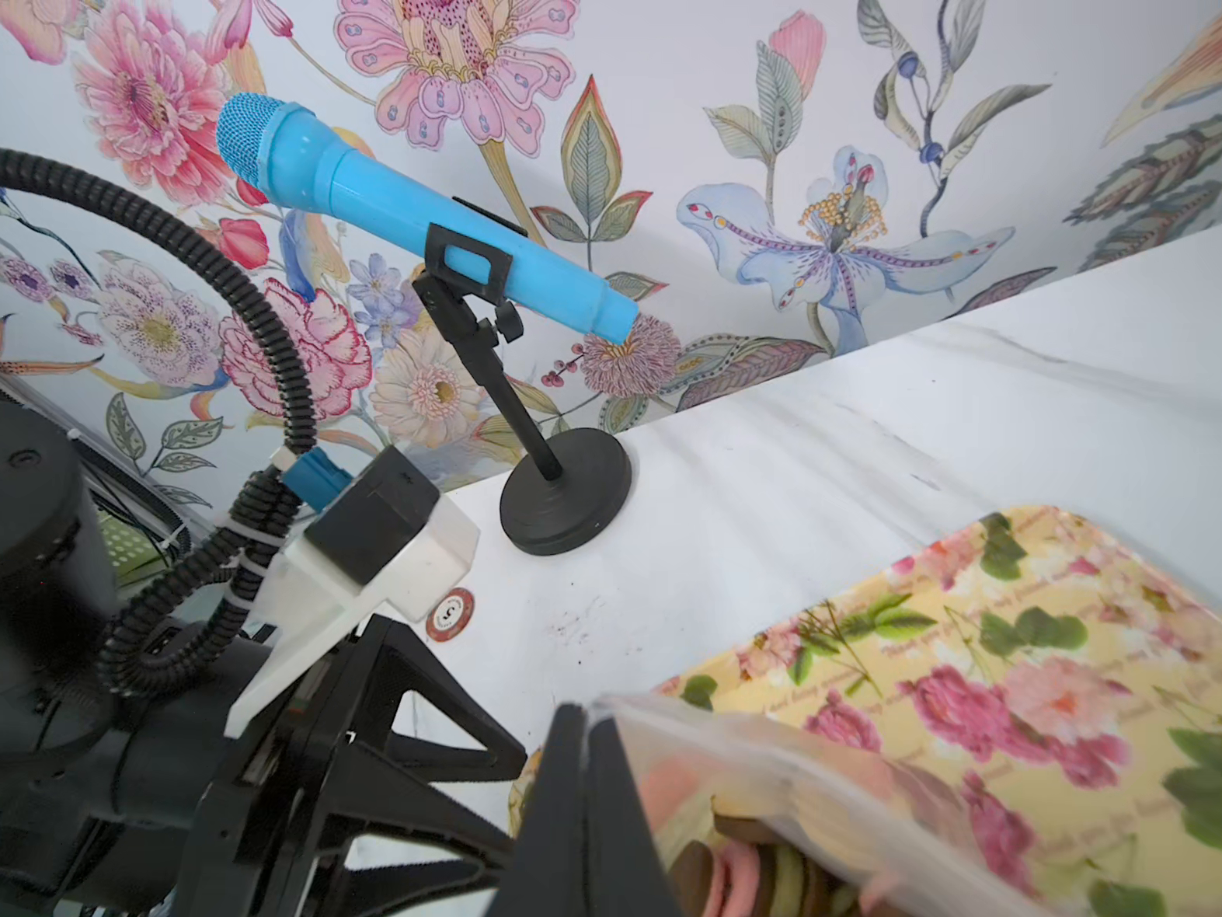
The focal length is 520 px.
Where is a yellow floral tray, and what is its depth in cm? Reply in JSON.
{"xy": [1140, 755], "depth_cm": 18.2}
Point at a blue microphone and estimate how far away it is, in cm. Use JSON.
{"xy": [286, 153], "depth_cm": 25.8}
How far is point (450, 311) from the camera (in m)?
0.31
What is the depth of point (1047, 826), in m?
0.18
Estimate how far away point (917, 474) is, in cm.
29.2
